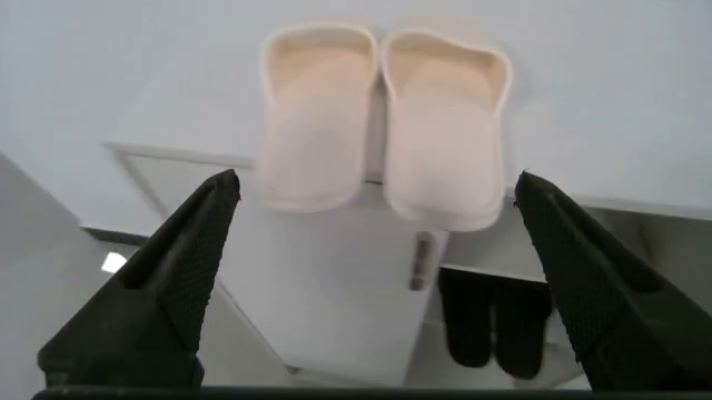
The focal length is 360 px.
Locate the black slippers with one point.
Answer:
(496, 317)

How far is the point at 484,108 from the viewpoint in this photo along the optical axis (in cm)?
29.8

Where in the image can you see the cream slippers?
(439,145)
